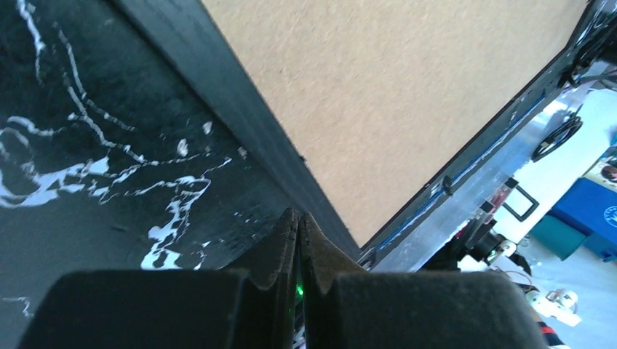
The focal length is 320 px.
| farther from lens, the surface at [492, 160] or the surface at [559, 201] | the surface at [559, 201] |
| the surface at [295, 88] camera depth | 13 cm |
| the surface at [540, 204] camera range | 210 cm |
| distance from camera to the surface at [147, 241] | 13 cm |
| the surface at [129, 176] depth | 11 cm |
| camera range to the surface at [332, 28] | 12 cm |
